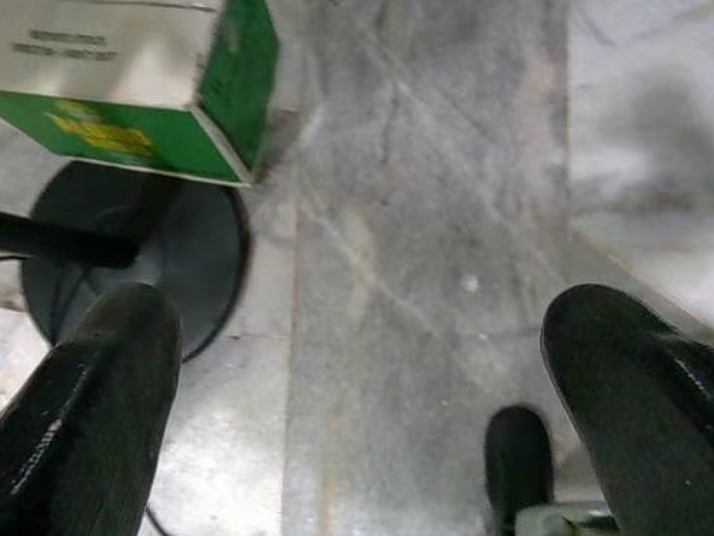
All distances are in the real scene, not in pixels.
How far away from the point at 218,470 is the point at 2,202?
19.25 inches

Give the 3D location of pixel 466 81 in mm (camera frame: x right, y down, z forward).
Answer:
(136, -232, 728)

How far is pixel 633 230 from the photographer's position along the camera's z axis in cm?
68.5

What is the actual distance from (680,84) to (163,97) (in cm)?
59.2

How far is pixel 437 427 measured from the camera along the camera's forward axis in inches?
26.57

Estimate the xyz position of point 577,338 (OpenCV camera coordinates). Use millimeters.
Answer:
(36, 12, 97)

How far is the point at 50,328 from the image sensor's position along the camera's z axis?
0.73 m

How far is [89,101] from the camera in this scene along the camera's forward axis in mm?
563

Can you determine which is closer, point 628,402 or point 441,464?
point 628,402

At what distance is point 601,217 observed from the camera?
27.17 inches

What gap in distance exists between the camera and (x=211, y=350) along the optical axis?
71.9 centimetres

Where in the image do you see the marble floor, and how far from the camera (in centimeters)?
(437, 148), 72.1 centimeters

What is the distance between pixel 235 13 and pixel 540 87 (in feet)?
1.23

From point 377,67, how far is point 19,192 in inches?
20.82

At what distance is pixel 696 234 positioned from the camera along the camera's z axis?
678 millimetres

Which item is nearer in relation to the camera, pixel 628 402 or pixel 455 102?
pixel 628 402

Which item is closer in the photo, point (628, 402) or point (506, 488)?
point (628, 402)

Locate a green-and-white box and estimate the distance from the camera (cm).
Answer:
(109,68), 55.9 cm

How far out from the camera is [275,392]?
0.70 metres
